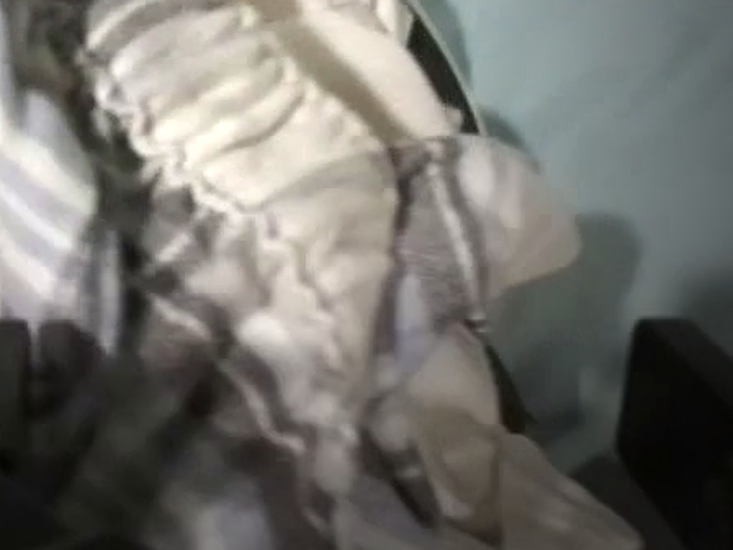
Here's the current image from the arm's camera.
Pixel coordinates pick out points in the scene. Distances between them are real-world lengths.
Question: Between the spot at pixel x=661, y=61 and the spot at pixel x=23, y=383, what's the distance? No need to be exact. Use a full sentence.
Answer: The actual distance between the spot at pixel x=661, y=61 and the spot at pixel x=23, y=383 is close to 297 mm.

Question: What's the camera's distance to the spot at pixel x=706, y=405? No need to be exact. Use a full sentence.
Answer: Measured from the camera, the spot at pixel x=706, y=405 is 152 mm away.

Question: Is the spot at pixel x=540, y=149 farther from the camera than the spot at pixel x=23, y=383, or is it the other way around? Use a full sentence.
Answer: Out of the spot at pixel x=540, y=149 and the spot at pixel x=23, y=383, the one further from the camera is the spot at pixel x=540, y=149.

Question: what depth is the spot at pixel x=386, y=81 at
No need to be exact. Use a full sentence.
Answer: From where the picture was taken, the spot at pixel x=386, y=81 is about 288 mm away.

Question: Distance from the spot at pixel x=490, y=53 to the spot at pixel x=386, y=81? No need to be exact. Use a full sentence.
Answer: A straight line from the spot at pixel x=386, y=81 to the spot at pixel x=490, y=53 would be 114 mm long.

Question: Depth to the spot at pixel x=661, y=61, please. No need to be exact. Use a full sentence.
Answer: The spot at pixel x=661, y=61 lies at roughly 393 mm from the camera.

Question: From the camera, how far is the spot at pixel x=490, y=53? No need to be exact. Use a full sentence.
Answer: The spot at pixel x=490, y=53 sits 394 mm from the camera.

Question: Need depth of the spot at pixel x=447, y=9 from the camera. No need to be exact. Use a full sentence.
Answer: The range from the camera to the spot at pixel x=447, y=9 is 394 mm.

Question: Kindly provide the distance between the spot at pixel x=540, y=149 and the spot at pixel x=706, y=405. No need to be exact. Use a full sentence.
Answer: The Euclidean distance from the spot at pixel x=540, y=149 to the spot at pixel x=706, y=405 measures 250 mm.

